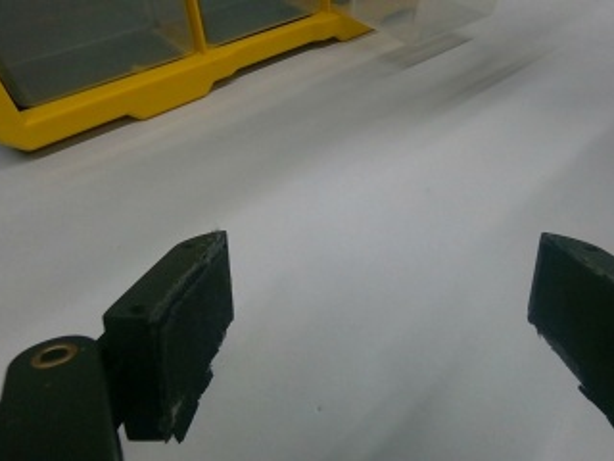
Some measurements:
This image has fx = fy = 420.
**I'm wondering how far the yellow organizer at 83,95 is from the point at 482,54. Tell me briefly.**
From the point at 482,54 to the yellow organizer at 83,95 it is 12.3 inches.

